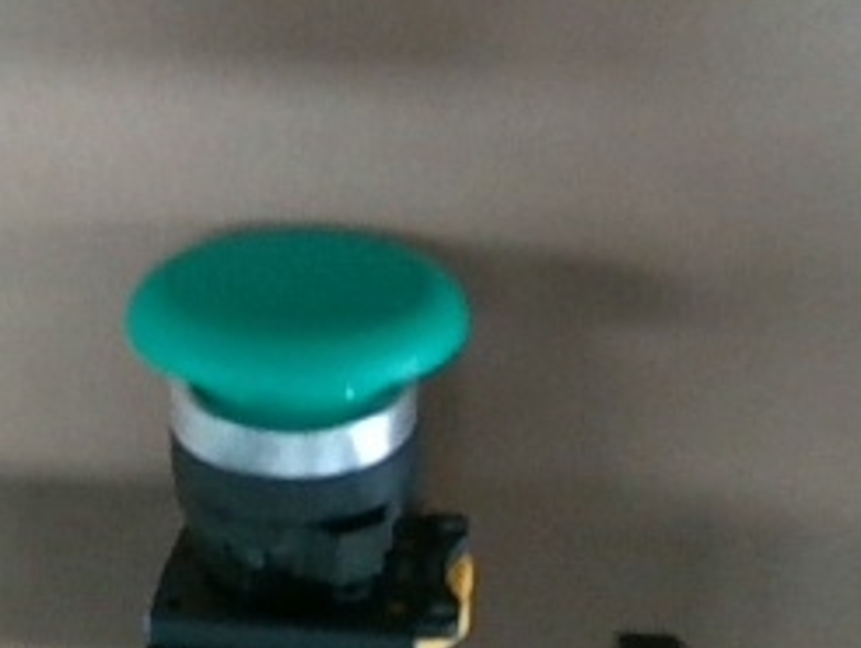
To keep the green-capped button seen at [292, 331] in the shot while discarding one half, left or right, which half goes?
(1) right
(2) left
(1) right
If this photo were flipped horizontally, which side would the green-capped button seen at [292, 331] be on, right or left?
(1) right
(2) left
(1) right
